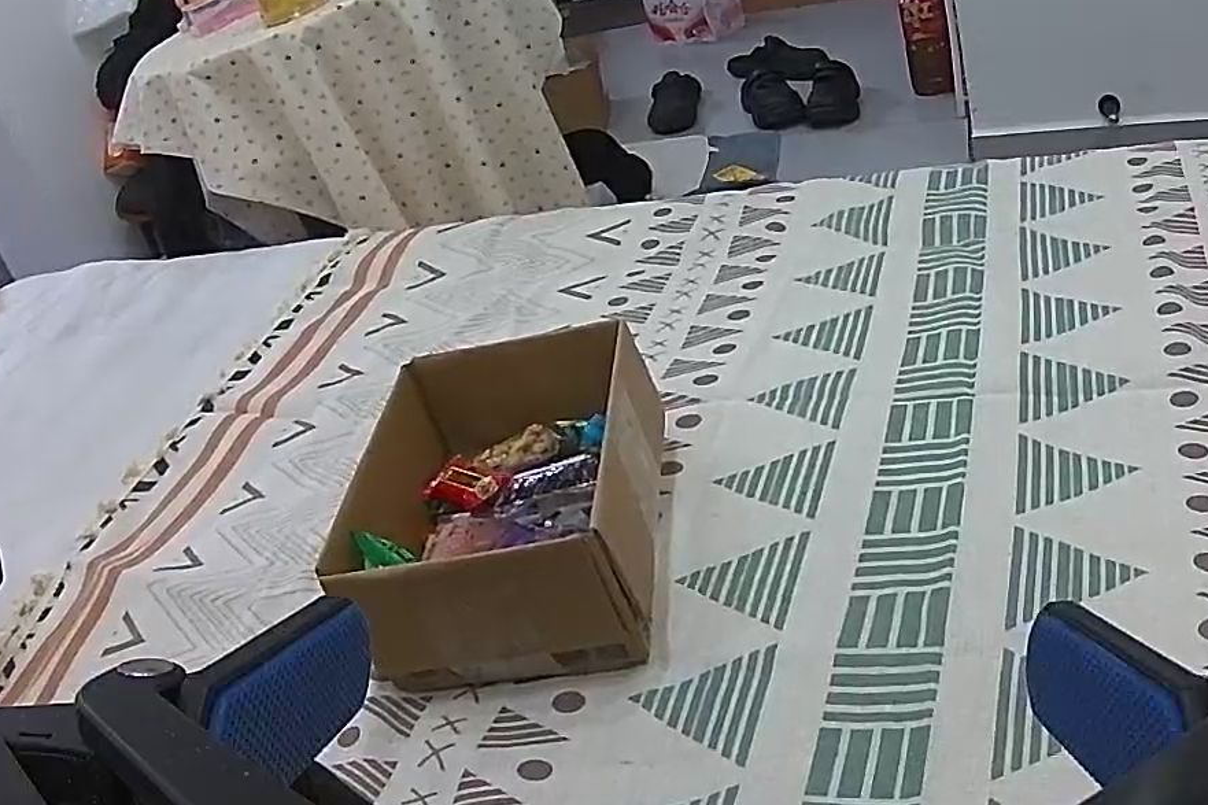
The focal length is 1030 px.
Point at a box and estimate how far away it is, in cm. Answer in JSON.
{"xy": [564, 604], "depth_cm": 48.6}
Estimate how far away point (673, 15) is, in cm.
286.4
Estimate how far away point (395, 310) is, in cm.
96.7
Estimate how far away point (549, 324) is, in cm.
87.9
